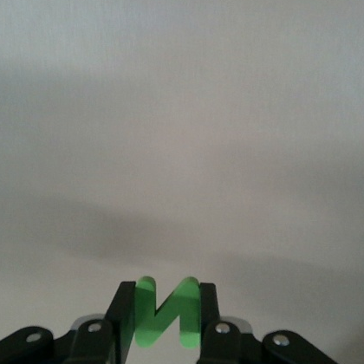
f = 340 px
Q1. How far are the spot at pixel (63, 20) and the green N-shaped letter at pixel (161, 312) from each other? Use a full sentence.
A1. Between the spot at pixel (63, 20) and the green N-shaped letter at pixel (161, 312), the distance is 17.5 centimeters.

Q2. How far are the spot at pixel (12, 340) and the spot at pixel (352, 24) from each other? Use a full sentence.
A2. Between the spot at pixel (12, 340) and the spot at pixel (352, 24), the distance is 22.0 centimeters.

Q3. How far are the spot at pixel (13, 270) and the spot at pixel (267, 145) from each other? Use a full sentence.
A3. Between the spot at pixel (13, 270) and the spot at pixel (267, 145), the distance is 20.1 centimeters.

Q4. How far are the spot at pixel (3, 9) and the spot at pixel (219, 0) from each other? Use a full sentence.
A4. Between the spot at pixel (3, 9) and the spot at pixel (219, 0), the distance is 13.0 centimeters.

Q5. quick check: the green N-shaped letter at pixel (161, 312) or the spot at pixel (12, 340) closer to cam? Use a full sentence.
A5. In the comparison between the green N-shaped letter at pixel (161, 312) and the spot at pixel (12, 340), the closer to the camera is the spot at pixel (12, 340).

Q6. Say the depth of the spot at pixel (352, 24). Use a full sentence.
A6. The range from the camera to the spot at pixel (352, 24) is 18.7 centimeters.

